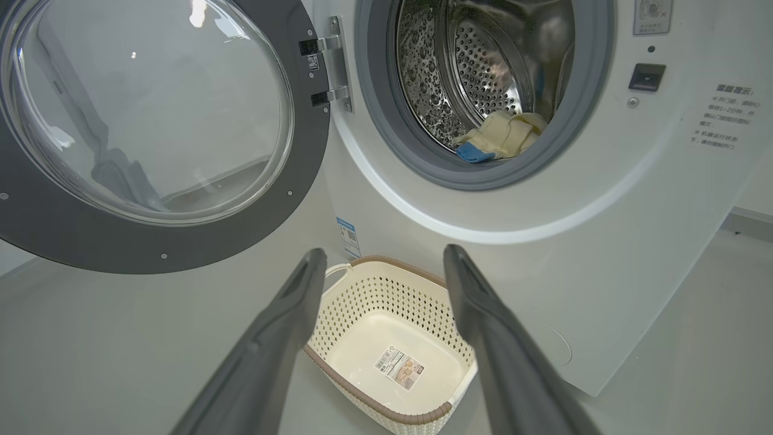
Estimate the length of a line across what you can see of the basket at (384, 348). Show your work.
Actual span ~ 23.7 cm
Edges: (351, 401), (432, 275)
Span in the image = sqrt((432 - 351)**2 + (401 - 275)**2) = 150 px
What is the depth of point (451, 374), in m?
0.52
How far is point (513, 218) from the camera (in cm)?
40.3
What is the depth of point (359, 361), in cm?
55.7
